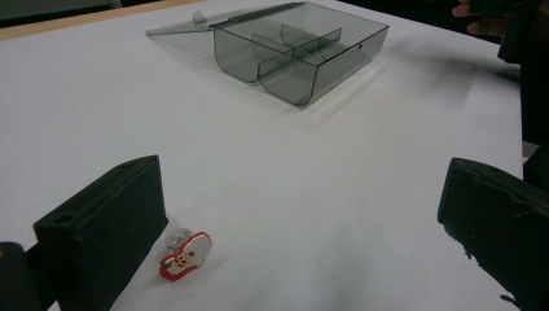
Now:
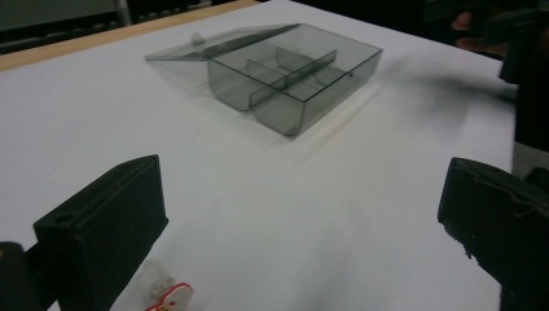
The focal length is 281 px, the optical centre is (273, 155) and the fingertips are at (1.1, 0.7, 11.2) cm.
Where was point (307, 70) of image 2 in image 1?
[314, 45]
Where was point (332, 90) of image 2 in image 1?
[342, 59]
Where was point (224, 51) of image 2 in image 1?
[231, 21]
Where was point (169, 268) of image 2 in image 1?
[184, 224]
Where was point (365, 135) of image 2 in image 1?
[375, 106]
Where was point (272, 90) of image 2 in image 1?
[283, 58]
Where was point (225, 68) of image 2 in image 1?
[234, 36]
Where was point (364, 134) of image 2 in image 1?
[374, 105]
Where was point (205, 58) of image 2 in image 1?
[211, 28]
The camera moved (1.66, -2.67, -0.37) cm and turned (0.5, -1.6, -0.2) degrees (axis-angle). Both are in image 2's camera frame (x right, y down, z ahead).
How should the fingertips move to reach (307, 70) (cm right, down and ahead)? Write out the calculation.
Match in image 1: (314, 45)
Lens distortion: small
Corrected for the turn = (314, 45) rotated by (-0.5, 1.6, 0.2) degrees = (322, 47)
Parallax in y = 47 - 70 = -23 px
Pixels from centre = 47 - 155 = -108 px
Depth = (focal length * move down - pixels from centre * move ahead) / parallax = (281 * (-2.67) - (-108) * (-0.37)) / (-23) = (-750.27 - 39.96) / (-23) = -790.23 / (-23) = 34.4 cm
Right of the camera = (x - centre x) * depth / focal length = (307 - 273) * 34.4 / 281 = 4.2 cm
Down from the camera = (y - centre y) * depth / focal length = (70 - 155) * 34.4 / 281 = -10.4 cm
From the fingertips = (right, down, depth) - fingertips = (4.2, -10.4, 34.4) - (1.1, 0.7, 11.2) = (3.1, -11.1, 23.2) cm
Would closing now pinch that exact spot? no
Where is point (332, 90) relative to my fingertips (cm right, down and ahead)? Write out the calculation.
Match in image 1: (342, 59)
Lens distortion: small
Corrected for the turn = (342, 59) rotated by (-0.5, 1.6, 0.2) degrees = (350, 61)
Parallax in y = 61 - 90 = -29 px
Pixels from centre = 61 - 155 = -94 px
Depth = (focal length * move down - pixels from centre * move ahead) / parallax = (281 * (-2.67) - (-94) * (-0.37)) / (-29) = (-750.27 - 34.78) / (-29) = -785.05 / (-29) = 27.1 cm
Right of the camera = (x - centre x) * depth / focal length = (332 - 273) * 27.1 / 281 = 5.7 cm
Down from the camera = (y - centre y) * depth / focal length = (90 - 155) * 27.1 / 281 = -6.3 cm
From the fingertips = (right, down, depth) - fingertips = (5.7, -6.3, 27.1) - (1.1, 0.7, 11.2) = (4.6, -7.0, 15.9) cm
Would closing now pinch that exact spot? no
